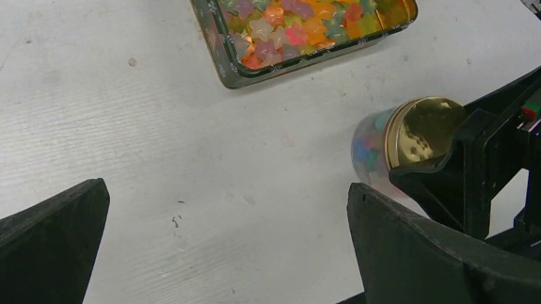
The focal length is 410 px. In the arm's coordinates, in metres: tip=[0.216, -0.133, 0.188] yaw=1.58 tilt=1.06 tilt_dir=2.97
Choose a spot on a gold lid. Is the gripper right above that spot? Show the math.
Gold lid: at (426, 120)
Where the gripper would land: (167, 196)
Error right in the picture ~ 0.188 m
Error up in the picture ~ 0.060 m
Picture right, in the arm's axes = (cos(yaw), sin(yaw)) = (cos(1.58), sin(1.58)) = (-0.009, 1.000)
Picture up, in the arm's axes = (-sin(yaw), cos(yaw)) = (-1.000, -0.009)
Move = error right * picture right + error up * picture up = 0.188 * (-0.009, 1.000) + 0.060 * (-1.000, -0.009) = (-0.062, 0.187) m
New position = tip + move = (0.216, -0.133) + (-0.062, 0.187) = (0.154, 0.054) m
Length of the move = sqrt((-0.062)**2 + 0.187**2) = 0.197 m
Lined up (within 0.02 m)? 0.197 >= 0.02, so no
